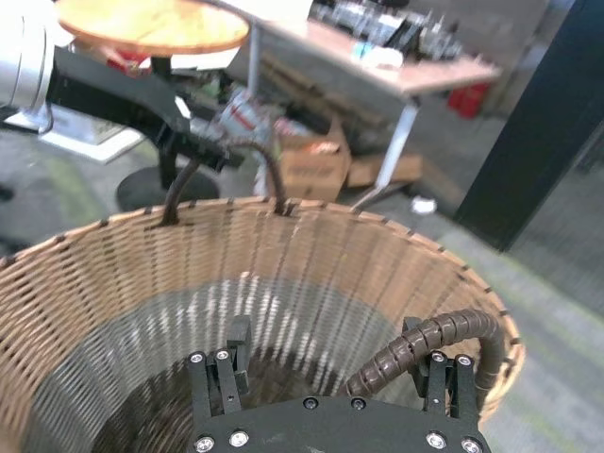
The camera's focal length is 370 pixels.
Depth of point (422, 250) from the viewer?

43 centimetres

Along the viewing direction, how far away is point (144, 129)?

29 centimetres

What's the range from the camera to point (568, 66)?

132 centimetres

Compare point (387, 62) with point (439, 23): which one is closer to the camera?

Point (387, 62)

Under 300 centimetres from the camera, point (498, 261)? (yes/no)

Yes

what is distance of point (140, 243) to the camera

38 centimetres

